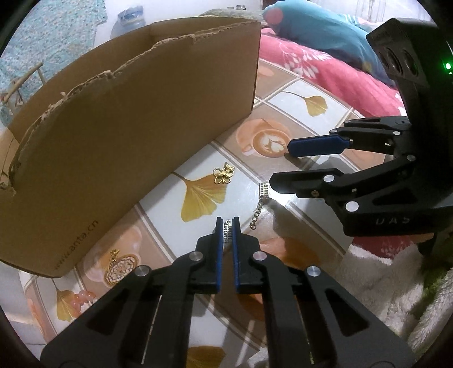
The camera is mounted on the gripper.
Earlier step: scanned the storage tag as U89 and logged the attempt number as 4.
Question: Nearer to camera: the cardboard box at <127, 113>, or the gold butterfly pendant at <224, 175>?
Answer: cardboard box

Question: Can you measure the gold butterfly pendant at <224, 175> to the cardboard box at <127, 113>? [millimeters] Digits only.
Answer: 95

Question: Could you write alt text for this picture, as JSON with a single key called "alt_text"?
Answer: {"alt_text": "A black gripper reaching toward small gold and silver trinkets on a leaf-patterned surface beside a brown box"}

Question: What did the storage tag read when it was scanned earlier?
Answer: The storage tag read U89.

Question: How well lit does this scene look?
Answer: Fairly bright and evenly lit

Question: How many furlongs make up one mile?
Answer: Eight furlongs

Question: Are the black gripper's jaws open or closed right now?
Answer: The gripper is open, with a gap between its jaws.

